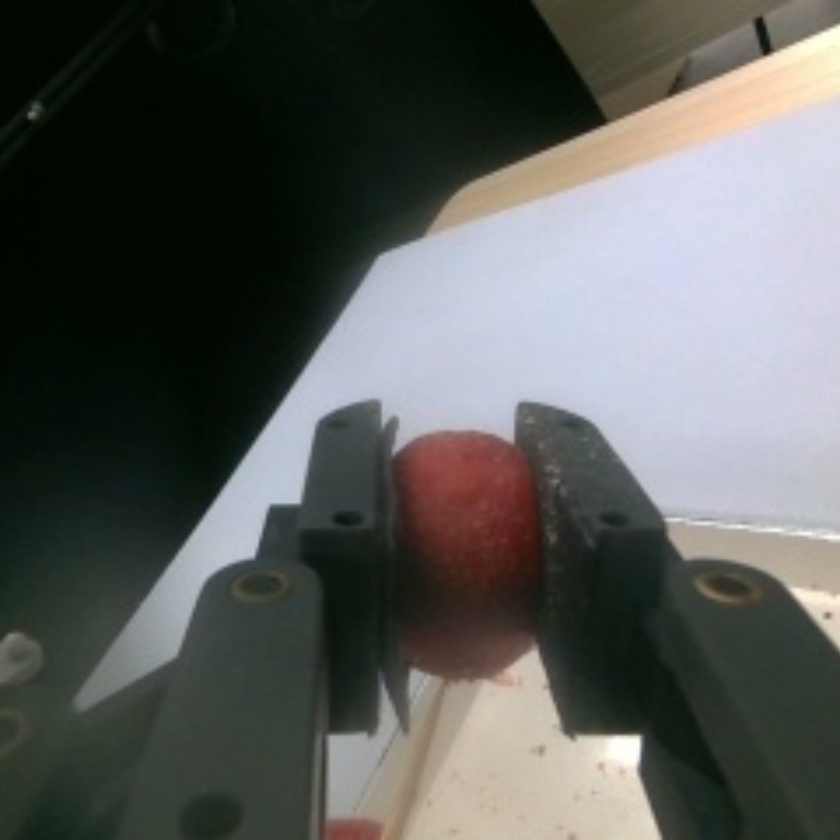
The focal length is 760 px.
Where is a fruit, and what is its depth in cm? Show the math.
Location: (460, 470)
Edge pixels: (465, 431), (471, 676)
Size in pixels = √((471 - 465)² + (676 - 431)²) = 245 px
Real size ≈ 3.3 cm
Depth = focal length · real size / size in pixels = 760 · 3.3 / 245 = 10.2 cm
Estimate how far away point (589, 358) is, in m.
0.334
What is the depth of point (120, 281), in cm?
108.7
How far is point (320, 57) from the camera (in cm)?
116.4
